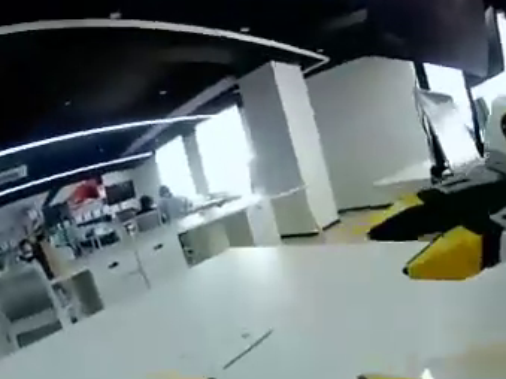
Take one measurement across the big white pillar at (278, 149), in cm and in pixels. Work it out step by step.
Real span ≈ 102.9 cm
Edge pixels: (254, 155), (320, 139)
Span in the image = √((320 − 254)² + (155 − 139)²) = 68 px
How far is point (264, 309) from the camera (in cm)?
62.0
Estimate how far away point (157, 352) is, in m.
0.525
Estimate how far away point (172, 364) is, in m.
0.473
